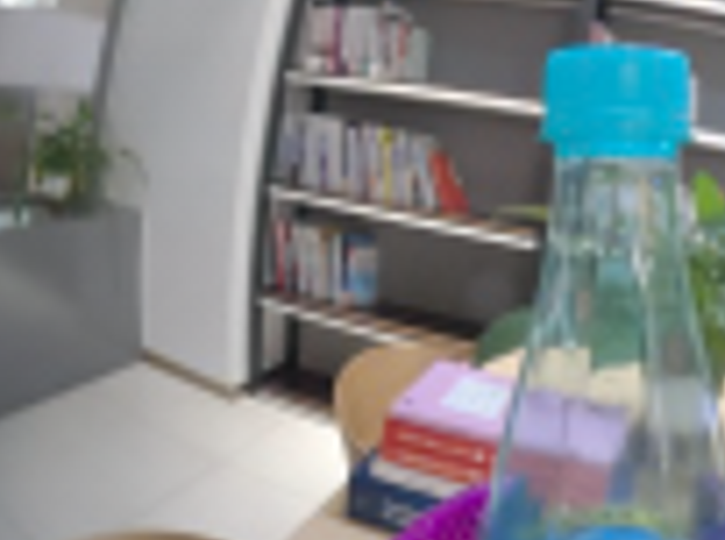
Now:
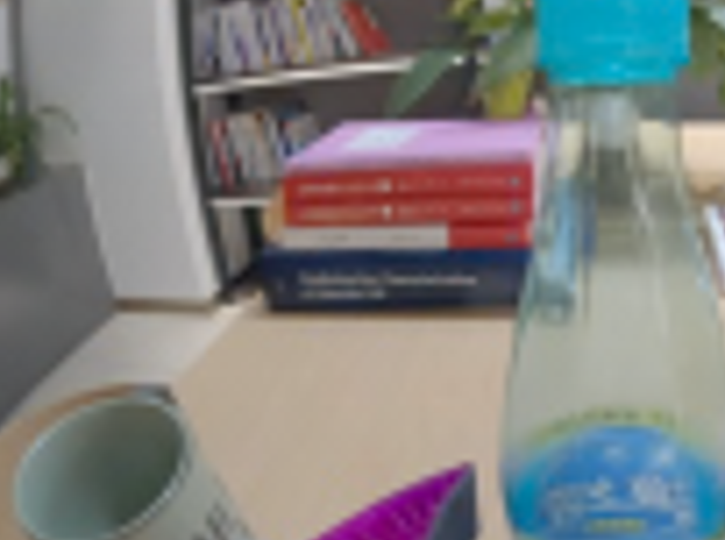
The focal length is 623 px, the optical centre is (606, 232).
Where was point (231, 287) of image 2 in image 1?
[258, 382]
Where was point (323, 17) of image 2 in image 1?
[409, 161]
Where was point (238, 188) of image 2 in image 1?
[289, 295]
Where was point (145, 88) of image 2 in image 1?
[222, 170]
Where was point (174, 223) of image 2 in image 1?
[217, 306]
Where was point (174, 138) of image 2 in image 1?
[238, 228]
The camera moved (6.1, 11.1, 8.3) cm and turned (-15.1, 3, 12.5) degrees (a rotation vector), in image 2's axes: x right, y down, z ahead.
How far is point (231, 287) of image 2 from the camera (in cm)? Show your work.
Match in image 1: (258, 382)
Lens distortion: too large to triangulate
Depth by eye ≈ 207.5 cm
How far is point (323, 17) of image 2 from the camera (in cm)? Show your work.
Match in image 1: (409, 161)
Lens distortion: too large to triangulate
Depth by eye ≈ 180.4 cm
